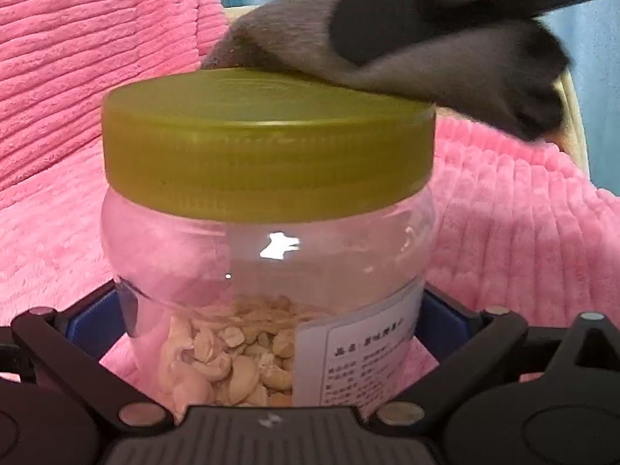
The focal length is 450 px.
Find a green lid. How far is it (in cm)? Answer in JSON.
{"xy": [228, 143], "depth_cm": 8.3}
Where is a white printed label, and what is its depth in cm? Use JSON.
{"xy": [349, 358], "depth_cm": 10.0}
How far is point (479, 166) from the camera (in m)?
0.419
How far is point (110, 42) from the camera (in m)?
0.534
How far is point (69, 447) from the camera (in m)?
0.051
